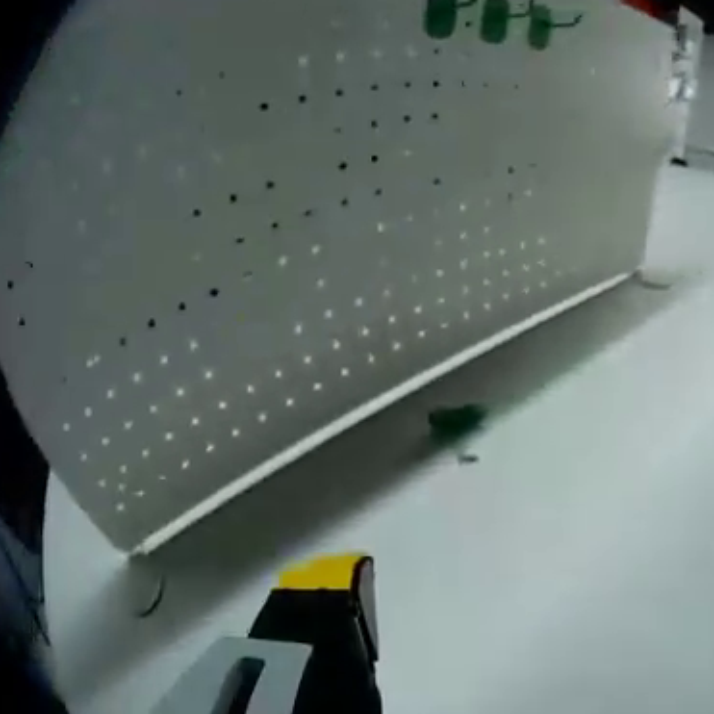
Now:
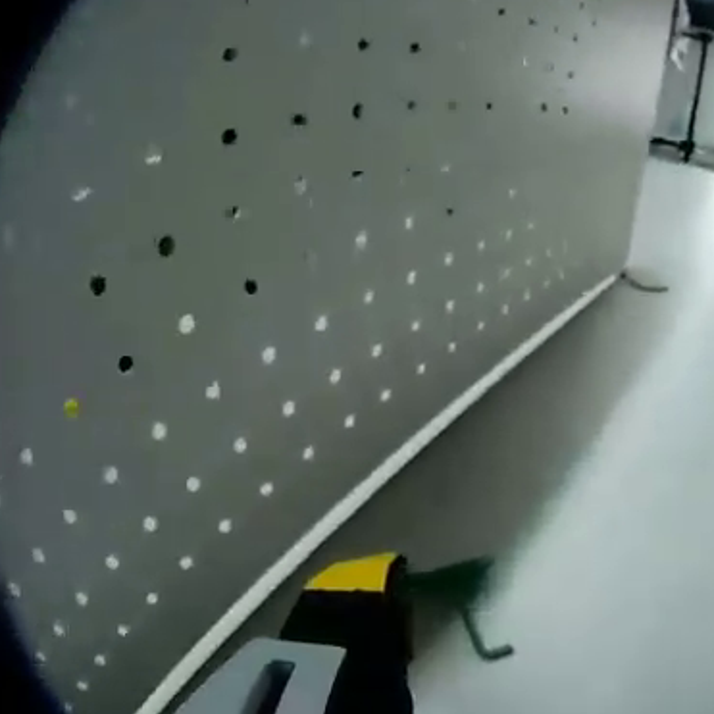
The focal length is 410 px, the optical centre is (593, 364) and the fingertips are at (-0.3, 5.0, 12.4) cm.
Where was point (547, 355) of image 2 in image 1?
[538, 335]
